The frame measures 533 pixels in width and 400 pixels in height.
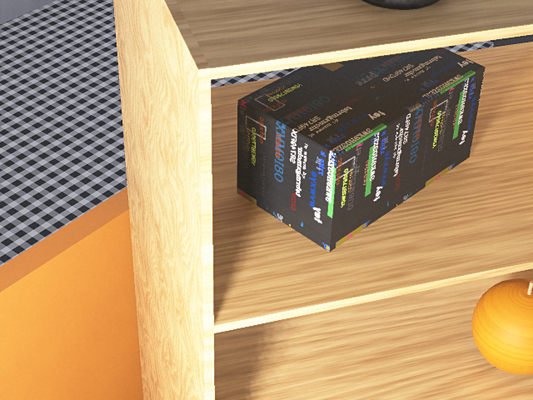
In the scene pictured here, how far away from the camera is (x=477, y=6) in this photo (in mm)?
479

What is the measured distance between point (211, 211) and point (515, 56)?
0.353 meters

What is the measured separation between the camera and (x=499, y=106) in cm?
69.0

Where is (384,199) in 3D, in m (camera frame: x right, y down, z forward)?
(0.067, 0.000, 0.586)

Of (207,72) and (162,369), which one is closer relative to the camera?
(207,72)

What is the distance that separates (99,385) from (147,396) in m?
0.041

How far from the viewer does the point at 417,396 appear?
2.251 feet

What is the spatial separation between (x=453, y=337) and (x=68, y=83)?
1.993 metres

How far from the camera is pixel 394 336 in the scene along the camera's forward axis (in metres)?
0.729

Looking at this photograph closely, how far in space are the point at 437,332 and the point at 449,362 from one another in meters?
0.029

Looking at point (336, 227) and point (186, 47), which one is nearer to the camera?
point (186, 47)

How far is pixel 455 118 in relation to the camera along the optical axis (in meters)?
0.604

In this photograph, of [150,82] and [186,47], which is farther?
[150,82]

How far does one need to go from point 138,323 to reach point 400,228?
0.963 feet

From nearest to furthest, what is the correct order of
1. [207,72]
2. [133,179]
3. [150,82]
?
[207,72], [150,82], [133,179]

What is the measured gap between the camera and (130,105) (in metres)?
0.645

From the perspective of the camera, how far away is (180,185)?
517mm

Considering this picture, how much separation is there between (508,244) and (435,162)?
0.222ft

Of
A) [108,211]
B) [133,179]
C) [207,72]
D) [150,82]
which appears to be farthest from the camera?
[108,211]

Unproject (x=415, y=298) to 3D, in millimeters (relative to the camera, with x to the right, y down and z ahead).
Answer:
(109, 72, 760)

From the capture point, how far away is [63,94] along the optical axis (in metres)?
2.542

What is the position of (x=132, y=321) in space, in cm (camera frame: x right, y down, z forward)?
(-10.5, 9.5, 81.3)

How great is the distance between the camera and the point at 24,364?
72.9 centimetres
